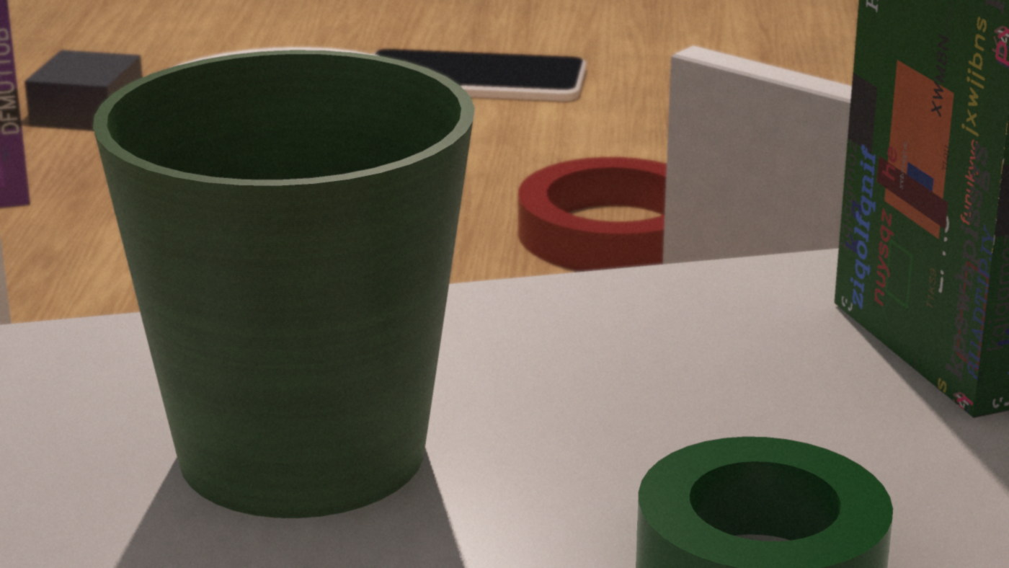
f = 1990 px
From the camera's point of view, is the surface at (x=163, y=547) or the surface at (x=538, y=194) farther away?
The surface at (x=538, y=194).
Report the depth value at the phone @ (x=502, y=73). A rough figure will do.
1.3 meters.
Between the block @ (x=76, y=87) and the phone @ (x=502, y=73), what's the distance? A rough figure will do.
0.3 meters.
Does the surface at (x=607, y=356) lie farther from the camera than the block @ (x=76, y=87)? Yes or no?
No.
